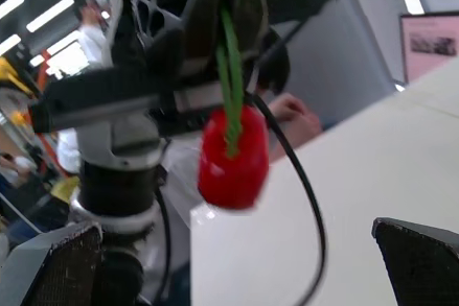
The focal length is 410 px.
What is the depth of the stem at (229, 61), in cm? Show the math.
True span ≈ 3.3 cm
Endpoints: (223, 5), (238, 144)
Apparent span = √((238 - 223)² + (144 - 5)²) = 140 px
Distance from the camera = focal length · true span / apparent span = 410 · 3.3 / 140 = 9.7 cm
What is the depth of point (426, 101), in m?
0.598
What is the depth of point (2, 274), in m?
0.070
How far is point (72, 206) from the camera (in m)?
0.316
